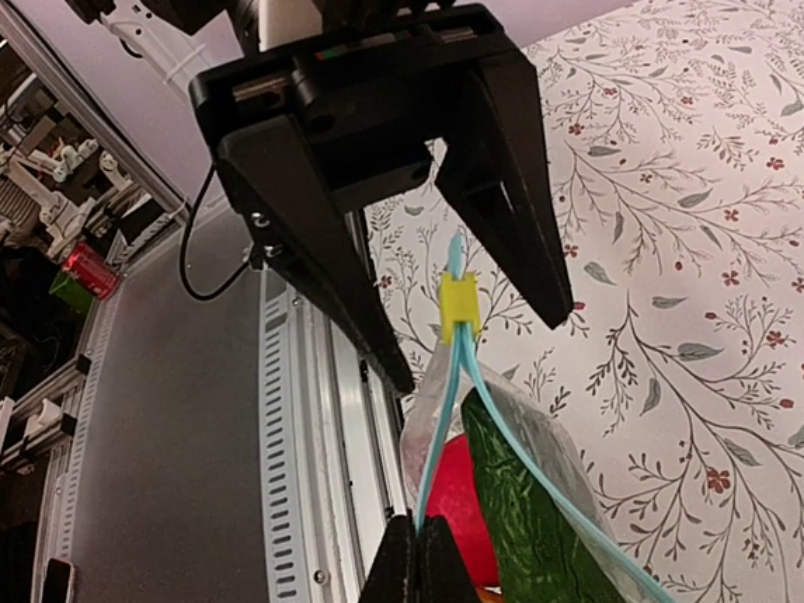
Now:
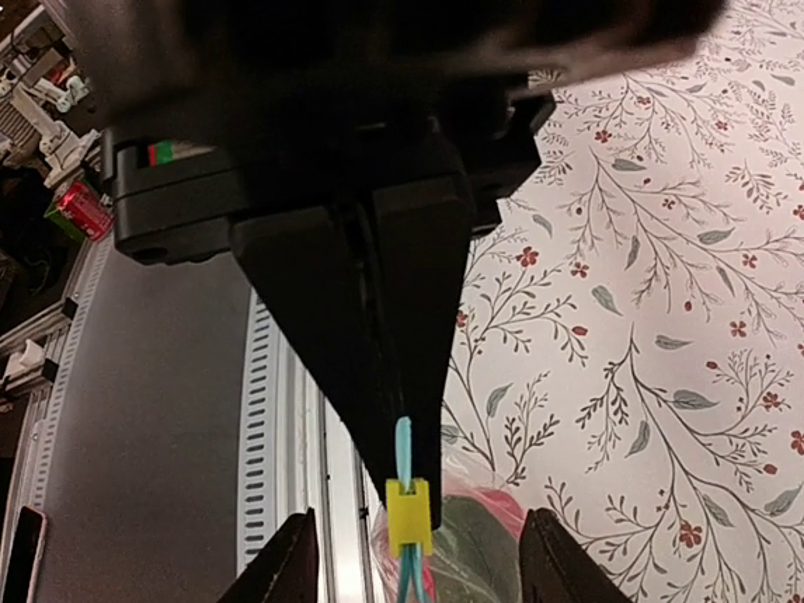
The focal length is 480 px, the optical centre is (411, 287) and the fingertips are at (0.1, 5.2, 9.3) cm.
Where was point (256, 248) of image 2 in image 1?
[240, 150]
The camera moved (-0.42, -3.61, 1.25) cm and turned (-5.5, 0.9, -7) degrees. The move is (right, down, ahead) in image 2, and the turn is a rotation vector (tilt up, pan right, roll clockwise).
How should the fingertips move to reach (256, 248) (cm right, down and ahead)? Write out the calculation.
In image 1: (240, 150)
Lens distortion: significant, but it mostly cancels in the depth
Without the rotation = (240, 150) rotated by (5.5, -0.9, 7) degrees = (247, 76)
Shift in y = 76 - 248 = -172 px
Pixels from centre = 76 - 287 = -211 px
Depth = (focal length · move down - pixels from centre · move ahead) / shift = (480 · (-3.61) - (-211) · 1.25) / (-172) = (-1732.8 - (-263.75)) / (-172) = -1469.05 / (-172) = 8.5 cm
Right of the camera = (x - centre x) · depth / focal length = (256 - 411) · 8.5 / 480 = -2.7 cm
Down from the camera = (y - centre y) · depth / focal length = (248 - 287) · 8.5 / 480 = -0.7 cm
From the fingertips = (right, down, depth) - fingertips = (-2.7, -0.7, 8.5) - (0.1, 5.2, 9.3) = (-2.8, -5.9, -0.8) cm
Between the fingers? no
